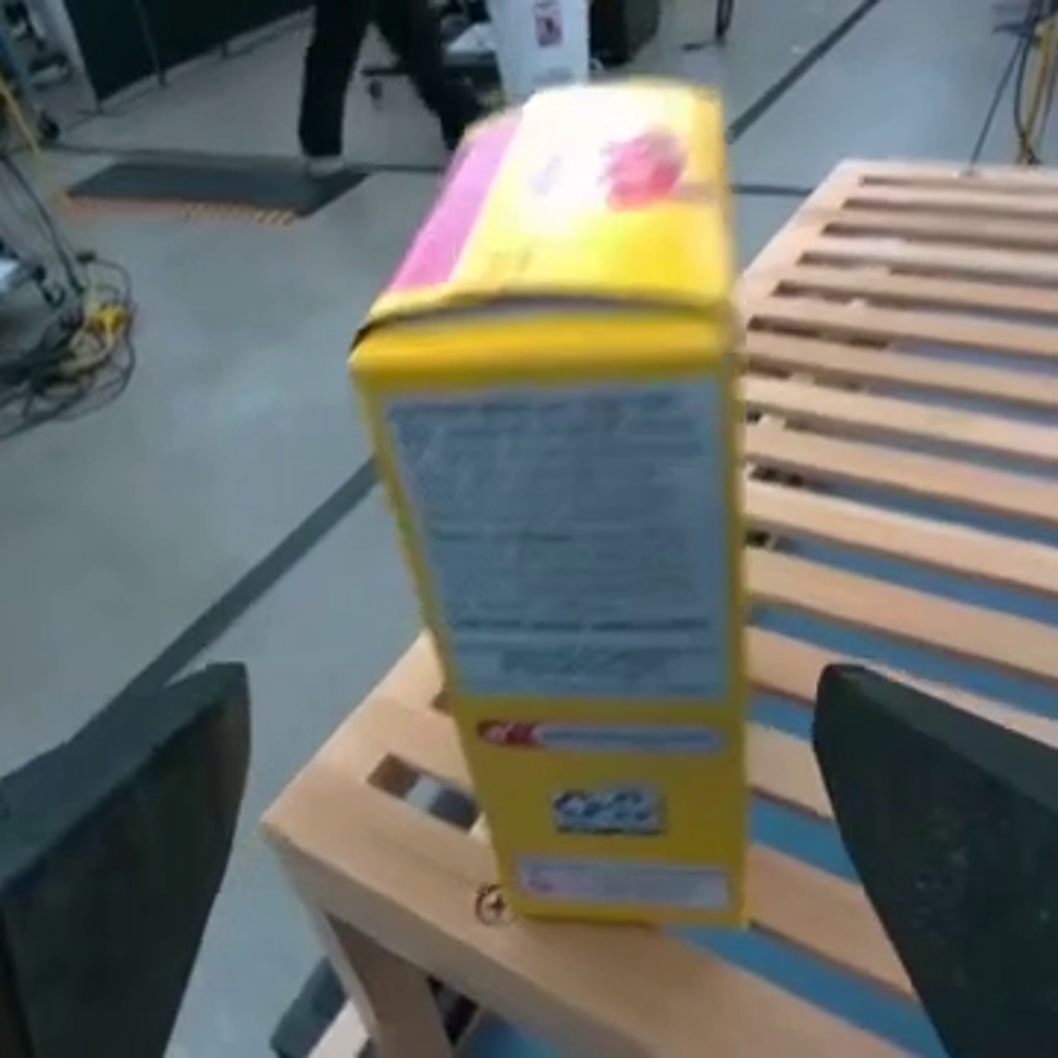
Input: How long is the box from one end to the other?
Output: About 0.141m
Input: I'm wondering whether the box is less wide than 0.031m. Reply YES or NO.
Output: NO
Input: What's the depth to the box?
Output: About 0.113m
